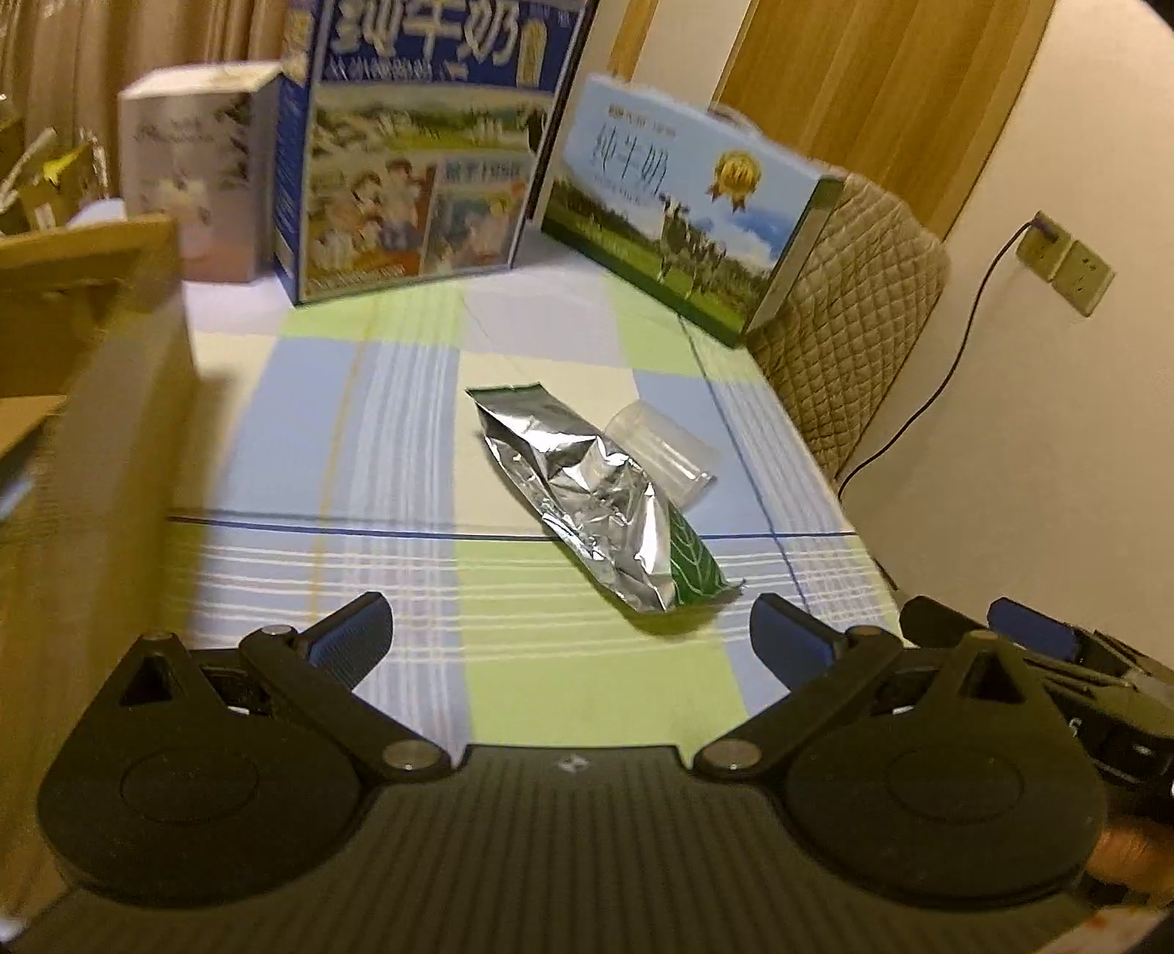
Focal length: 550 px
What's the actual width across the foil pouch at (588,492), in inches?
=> Somewhere near 2.4 inches.
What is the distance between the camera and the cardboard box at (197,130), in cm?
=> 28.7 centimetres from the camera.
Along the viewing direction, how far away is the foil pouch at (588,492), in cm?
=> 30.8 centimetres, roughly.
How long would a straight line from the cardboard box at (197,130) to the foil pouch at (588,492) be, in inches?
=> About 15.9 inches, straight-line.
